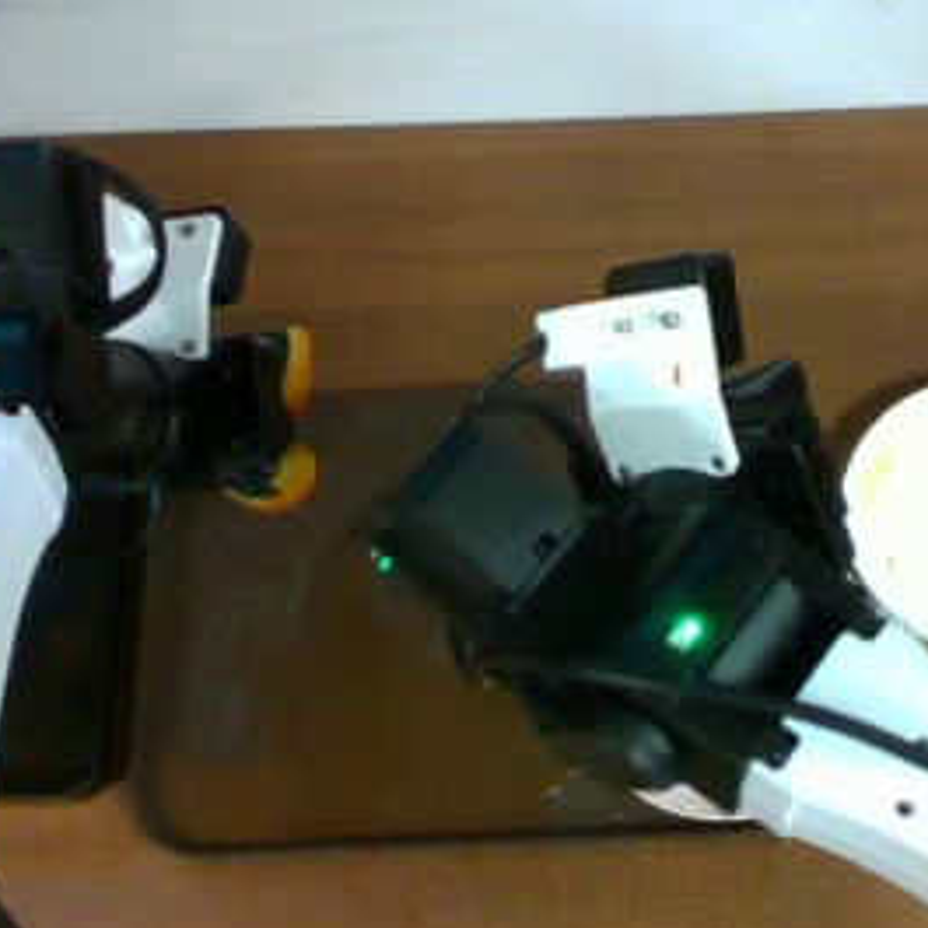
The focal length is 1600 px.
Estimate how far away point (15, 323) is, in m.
0.57
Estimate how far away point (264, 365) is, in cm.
72.8
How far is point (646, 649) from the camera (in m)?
0.46
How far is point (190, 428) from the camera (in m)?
0.71
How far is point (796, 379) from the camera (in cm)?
66.4
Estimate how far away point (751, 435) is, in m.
0.58
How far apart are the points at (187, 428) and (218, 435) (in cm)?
2.3
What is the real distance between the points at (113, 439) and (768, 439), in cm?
28.1
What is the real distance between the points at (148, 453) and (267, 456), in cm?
5.4
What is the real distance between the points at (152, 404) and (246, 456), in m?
0.06
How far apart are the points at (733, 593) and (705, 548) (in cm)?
1.8
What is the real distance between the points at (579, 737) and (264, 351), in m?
0.34
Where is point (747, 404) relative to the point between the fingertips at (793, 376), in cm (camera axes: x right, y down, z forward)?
-2.5, 2.1, -7.4
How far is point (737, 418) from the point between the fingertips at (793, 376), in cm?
9.0
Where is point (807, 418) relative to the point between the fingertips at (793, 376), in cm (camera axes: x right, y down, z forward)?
-0.5, 2.8, -9.3
